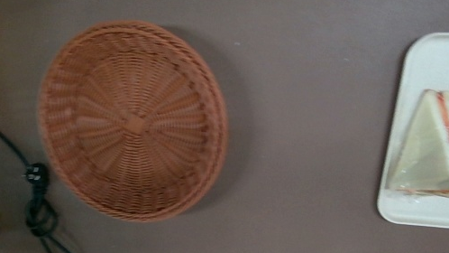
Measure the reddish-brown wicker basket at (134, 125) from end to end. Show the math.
Actual size ≈ 28.8 cm
Edge pixels: (61, 49), (205, 192)
Size in pixels = √((205 − 61)² + (192 − 49)²) = 203 px
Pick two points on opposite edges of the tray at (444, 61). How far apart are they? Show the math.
Actual size ≈ 27.0 cm
Edge pixels: (433, 33), (433, 226)
Size in pixels = 226 − 33 = 193 px
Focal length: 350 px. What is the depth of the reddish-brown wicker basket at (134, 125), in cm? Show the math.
Depth = focal length × actual size / size in pixels = 350 × 28.8 / 203 = 49.7 cm
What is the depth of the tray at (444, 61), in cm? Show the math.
Depth = focal length × actual size / size in pixels = 350 × 27.0 / 193 = 49.0 cm
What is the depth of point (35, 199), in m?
0.63
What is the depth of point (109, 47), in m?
0.50
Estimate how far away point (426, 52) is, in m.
0.46
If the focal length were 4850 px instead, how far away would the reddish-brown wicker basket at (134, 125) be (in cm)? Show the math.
Depth = focal length × actual size / size in pixels = 4850 × 28.8 / 203 = 688.1 cm
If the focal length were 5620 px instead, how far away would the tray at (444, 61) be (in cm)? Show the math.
Depth = focal length × actual size / size in pixels = 5620 × 27.0 / 193 = 786.2 cm
